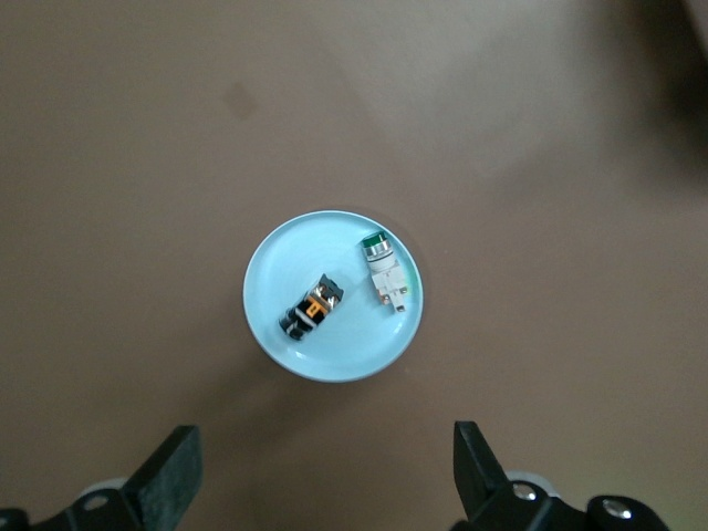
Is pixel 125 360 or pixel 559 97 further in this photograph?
pixel 125 360

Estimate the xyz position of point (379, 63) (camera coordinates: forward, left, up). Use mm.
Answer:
(401, -21, 194)

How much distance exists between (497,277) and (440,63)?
0.717ft

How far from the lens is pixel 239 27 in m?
0.40

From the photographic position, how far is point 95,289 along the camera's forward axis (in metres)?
0.46

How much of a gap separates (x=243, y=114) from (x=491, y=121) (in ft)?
0.79

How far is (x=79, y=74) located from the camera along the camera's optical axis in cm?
40.8

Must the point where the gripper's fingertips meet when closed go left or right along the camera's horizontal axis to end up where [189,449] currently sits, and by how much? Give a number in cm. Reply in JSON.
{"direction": "left", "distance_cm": 4.5}

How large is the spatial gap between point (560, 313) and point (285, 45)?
38.8 centimetres

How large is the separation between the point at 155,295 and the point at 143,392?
120 millimetres

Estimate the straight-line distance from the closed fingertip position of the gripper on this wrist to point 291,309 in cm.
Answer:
29.1

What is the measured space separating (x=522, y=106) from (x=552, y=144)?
0.05 meters

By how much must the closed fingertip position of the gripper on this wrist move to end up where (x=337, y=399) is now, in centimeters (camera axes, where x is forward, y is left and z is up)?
(32.6, 1.2, -8.7)

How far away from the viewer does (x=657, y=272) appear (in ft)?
1.46

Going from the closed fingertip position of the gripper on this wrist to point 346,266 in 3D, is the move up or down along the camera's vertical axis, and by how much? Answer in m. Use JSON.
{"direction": "up", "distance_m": 0.066}

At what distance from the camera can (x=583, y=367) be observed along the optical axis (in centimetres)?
47.4

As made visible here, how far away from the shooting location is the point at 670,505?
0.52 m

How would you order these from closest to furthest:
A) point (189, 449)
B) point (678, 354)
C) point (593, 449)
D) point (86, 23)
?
point (189, 449)
point (86, 23)
point (678, 354)
point (593, 449)

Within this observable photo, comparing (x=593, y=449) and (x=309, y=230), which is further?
(x=593, y=449)

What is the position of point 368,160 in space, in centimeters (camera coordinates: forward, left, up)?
(42.4, -1.1, 10.8)

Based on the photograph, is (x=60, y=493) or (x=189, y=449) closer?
(x=189, y=449)

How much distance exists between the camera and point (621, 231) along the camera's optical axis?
0.44 metres

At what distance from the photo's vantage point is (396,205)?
17.11 inches

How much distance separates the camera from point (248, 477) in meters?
0.52

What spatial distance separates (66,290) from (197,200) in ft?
0.59

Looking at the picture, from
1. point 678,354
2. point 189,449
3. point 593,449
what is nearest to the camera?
point 189,449

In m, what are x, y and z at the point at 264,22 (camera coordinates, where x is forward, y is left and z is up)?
(0.394, 0.086, 0.229)
